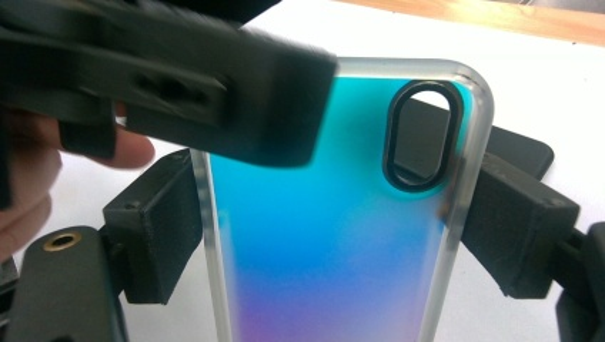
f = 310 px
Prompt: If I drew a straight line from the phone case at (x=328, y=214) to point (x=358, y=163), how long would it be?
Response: 0.7 inches

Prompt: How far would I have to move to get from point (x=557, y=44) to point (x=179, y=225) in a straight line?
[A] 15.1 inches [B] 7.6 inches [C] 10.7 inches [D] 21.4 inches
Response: A

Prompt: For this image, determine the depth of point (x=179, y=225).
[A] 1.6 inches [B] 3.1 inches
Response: B

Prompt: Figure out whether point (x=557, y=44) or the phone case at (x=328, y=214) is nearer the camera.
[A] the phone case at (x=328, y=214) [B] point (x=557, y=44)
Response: A

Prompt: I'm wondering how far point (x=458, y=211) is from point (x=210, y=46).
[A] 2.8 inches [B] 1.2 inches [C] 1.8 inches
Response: A

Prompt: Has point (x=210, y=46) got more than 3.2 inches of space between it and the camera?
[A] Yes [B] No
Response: B

